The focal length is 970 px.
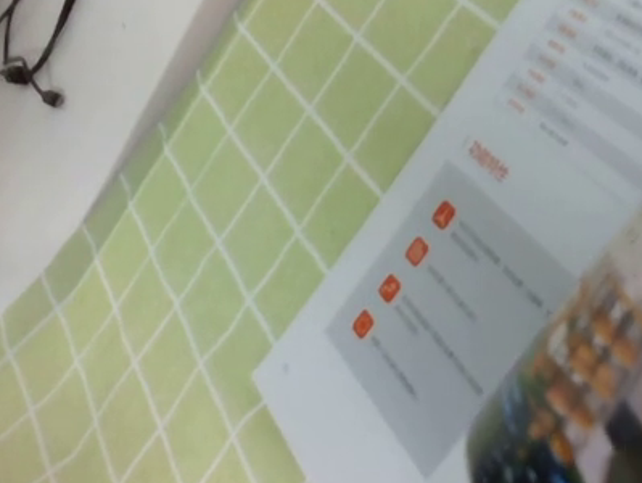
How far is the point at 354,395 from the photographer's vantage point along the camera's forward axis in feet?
1.199

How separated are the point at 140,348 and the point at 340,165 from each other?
0.156 m

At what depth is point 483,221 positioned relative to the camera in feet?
1.126

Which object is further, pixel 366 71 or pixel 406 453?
pixel 366 71

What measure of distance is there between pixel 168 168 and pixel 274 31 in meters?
0.099

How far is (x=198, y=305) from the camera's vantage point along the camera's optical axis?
0.476m

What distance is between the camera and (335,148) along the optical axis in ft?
1.415

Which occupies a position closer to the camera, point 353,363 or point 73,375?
point 353,363

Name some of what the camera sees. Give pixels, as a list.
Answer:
- black cable [41,15]

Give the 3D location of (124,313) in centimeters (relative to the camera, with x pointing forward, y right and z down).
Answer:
(53.0, -10.6, 3.9)

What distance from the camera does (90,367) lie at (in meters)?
0.537

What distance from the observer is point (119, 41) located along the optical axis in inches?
26.61

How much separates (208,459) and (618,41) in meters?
0.242

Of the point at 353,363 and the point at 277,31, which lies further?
the point at 277,31

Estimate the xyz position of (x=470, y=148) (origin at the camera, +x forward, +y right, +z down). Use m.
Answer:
(0.361, 0.055, -0.034)

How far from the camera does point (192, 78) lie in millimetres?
564

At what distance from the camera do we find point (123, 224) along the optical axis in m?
0.568
